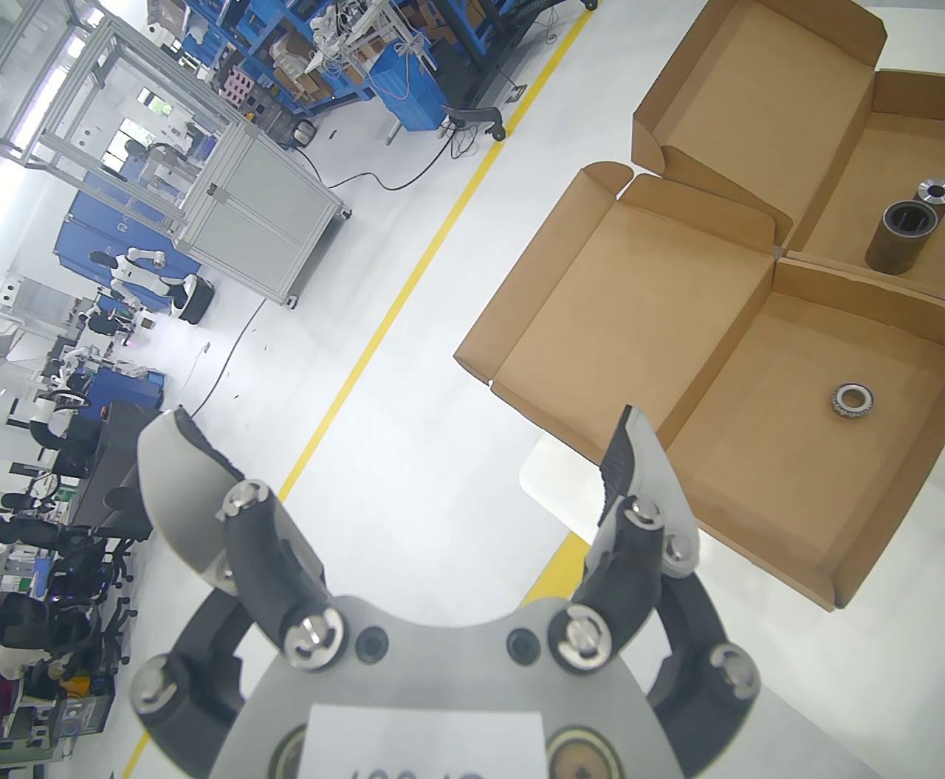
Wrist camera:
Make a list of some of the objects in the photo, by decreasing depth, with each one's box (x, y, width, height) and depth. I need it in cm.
open cardboard box: [275, 67, 59, 36]; 333.7 cm
black office chair: [0, 514, 134, 91]; 257.4 cm
black office chair: [28, 420, 69, 59]; 228.9 cm
blue plastic bin: [365, 44, 81, 87]; 204.1 cm
blue storage rack: [434, 0, 82, 57]; 198.2 cm
open cardboard box: [456, 162, 489, 447]; 37.8 cm

